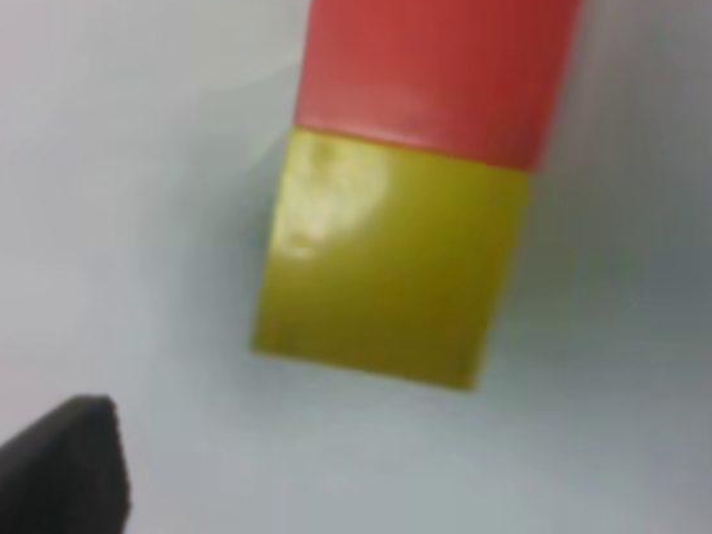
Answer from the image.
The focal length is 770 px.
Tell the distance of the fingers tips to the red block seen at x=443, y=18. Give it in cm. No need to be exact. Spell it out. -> Six centimetres.
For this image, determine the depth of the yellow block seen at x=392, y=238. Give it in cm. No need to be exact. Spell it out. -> Thirteen centimetres.
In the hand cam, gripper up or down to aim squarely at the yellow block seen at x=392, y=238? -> Up.
